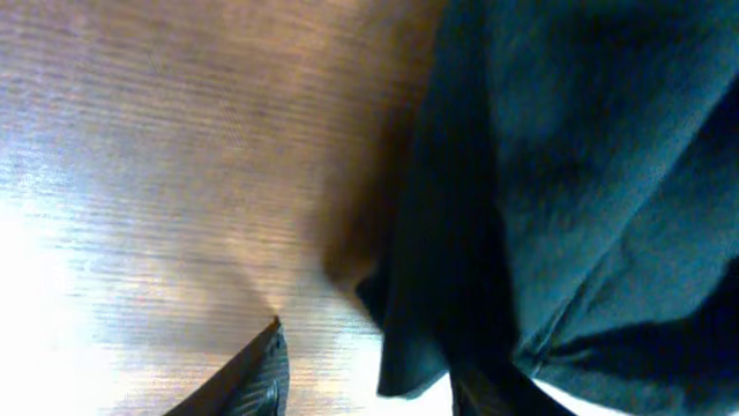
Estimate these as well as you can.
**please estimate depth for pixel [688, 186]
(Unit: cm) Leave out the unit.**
9.4

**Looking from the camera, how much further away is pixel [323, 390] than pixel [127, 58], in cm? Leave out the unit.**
3.7

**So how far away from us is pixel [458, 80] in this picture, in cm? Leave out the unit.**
7.9

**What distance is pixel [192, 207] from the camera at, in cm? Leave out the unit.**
8.2

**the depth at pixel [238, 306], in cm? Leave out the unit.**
9.2

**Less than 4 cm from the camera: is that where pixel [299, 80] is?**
no

